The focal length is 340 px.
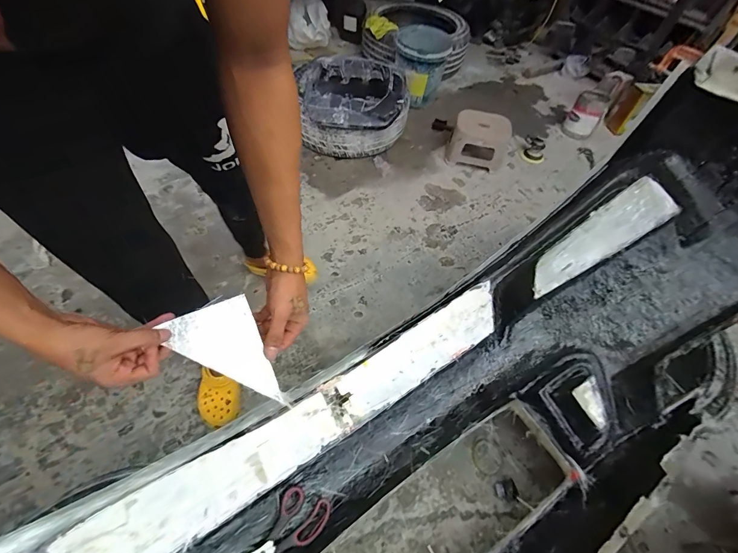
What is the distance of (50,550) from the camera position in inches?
18.15

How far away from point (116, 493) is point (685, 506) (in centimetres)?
133.0

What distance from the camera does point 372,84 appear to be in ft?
5.49

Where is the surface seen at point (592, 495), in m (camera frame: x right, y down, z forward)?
(0.430, 0.422, 0.662)

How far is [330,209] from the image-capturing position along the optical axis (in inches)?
56.17

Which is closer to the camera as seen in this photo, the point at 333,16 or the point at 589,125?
the point at 589,125

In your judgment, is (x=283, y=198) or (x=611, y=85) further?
(x=611, y=85)

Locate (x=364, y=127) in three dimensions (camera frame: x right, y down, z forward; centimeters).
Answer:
(-2.0, -64.1, 144.7)

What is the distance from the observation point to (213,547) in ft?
1.87

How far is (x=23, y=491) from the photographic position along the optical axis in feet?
2.64

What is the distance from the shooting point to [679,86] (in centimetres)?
73.1

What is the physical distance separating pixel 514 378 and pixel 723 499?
722 mm

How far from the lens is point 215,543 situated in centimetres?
57.2

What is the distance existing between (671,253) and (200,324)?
37.75 inches

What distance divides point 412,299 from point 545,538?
2.339 feet

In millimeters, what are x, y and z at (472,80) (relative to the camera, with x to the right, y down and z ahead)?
(694, -1315, 2254)

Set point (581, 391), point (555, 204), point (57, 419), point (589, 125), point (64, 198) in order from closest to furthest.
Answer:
point (64, 198)
point (581, 391)
point (57, 419)
point (555, 204)
point (589, 125)

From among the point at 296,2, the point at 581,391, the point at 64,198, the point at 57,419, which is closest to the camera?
the point at 64,198

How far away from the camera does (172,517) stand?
1.722 feet

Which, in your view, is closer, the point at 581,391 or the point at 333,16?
the point at 581,391

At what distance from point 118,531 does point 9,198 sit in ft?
1.62

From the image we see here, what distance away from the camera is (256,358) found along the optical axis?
0.47 metres

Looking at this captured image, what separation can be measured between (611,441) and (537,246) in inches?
18.55
